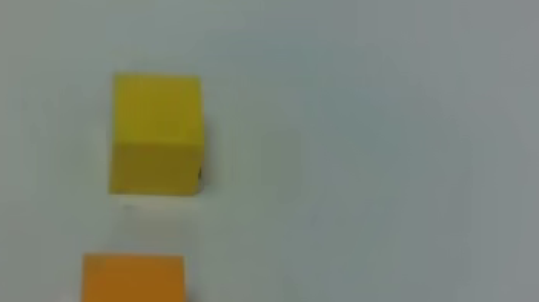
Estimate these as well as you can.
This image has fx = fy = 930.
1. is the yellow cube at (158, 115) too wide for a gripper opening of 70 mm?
no
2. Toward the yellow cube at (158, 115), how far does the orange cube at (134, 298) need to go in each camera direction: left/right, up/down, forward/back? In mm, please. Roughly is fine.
right by 7 mm, up by 73 mm, forward by 53 mm
